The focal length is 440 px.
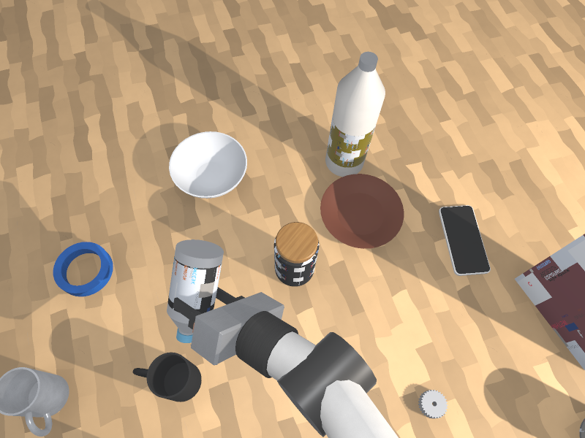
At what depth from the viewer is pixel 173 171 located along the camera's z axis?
3.111 feet

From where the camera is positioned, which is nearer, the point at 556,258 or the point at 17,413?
the point at 17,413

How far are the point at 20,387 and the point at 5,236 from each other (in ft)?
1.072

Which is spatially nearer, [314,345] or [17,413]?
[314,345]

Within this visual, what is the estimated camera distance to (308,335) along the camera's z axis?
847 mm

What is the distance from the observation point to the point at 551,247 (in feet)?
3.077

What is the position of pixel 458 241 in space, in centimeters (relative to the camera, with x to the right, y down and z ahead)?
(34.7, 4.7, 92.9)

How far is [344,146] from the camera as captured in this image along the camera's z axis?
89.7cm

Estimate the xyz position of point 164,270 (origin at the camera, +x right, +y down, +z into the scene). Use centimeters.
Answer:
(-25.7, 10.4, 89.5)

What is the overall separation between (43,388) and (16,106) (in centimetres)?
69.6

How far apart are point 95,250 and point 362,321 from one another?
54.5cm

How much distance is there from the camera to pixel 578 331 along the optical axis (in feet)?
2.628

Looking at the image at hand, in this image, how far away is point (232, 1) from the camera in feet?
4.048

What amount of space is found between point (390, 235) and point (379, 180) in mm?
131

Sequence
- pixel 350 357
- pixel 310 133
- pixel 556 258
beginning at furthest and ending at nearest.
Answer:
1. pixel 310 133
2. pixel 556 258
3. pixel 350 357

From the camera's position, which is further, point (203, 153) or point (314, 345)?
point (203, 153)

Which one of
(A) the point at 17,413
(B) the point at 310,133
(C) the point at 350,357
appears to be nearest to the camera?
(C) the point at 350,357

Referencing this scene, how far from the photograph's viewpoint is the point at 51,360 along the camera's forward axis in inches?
32.14

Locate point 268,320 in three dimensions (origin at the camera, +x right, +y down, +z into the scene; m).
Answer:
(-0.032, 0.133, 0.582)

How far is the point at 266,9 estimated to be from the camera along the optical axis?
1.222 m

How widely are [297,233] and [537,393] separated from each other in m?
0.530

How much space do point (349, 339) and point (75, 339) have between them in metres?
0.516

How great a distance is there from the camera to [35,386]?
793mm
